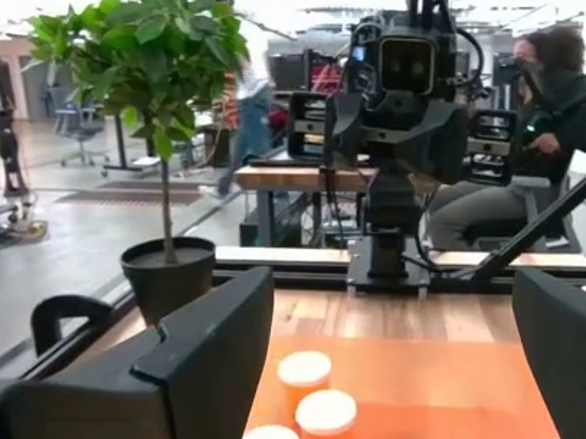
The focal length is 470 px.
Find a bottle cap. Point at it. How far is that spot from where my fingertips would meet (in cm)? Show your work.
Where the fingertips would meet: pixel (403, 291), depth ~ 11.0 cm
Bottle cap: pixel (326, 409), depth ~ 36.3 cm
Ahead = object depth - fingertip depth = 36.3 - 11.0 = 25.3 cm
Right of the fingertips ~ -3.7 cm
Down from the fingertips ~ 13.7 cm
Total distance = sqrt(ahead**2 + right**2 + down**2) = sqrt(25.3**2 + (-3.7)**2 + 13.7**2) = 29.0 cm
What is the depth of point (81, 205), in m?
4.801
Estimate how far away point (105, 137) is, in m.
5.981
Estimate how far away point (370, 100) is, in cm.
38.2
